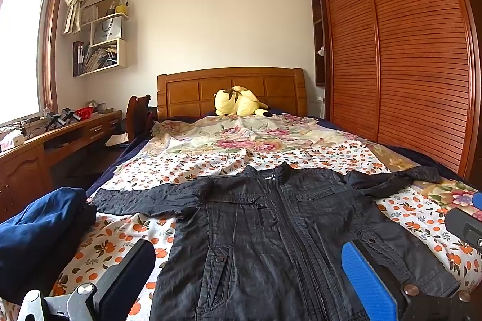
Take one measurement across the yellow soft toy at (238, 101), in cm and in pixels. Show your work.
True size ~ 36.7 cm
Endpoints: (215, 101), (259, 101)
Size in pixels = 259 - 215 = 44 px
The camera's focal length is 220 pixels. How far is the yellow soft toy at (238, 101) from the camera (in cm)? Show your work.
Distance from the camera = focal length * true size / size in pixels = 220 * 36.7 / 44 = 183.5 cm
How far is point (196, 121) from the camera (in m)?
1.773
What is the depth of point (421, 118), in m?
0.808
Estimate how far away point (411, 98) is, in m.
0.844
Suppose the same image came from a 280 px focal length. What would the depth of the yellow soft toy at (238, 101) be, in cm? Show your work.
Distance from the camera = focal length * true size / size in pixels = 280 * 36.7 / 44 = 233.5 cm
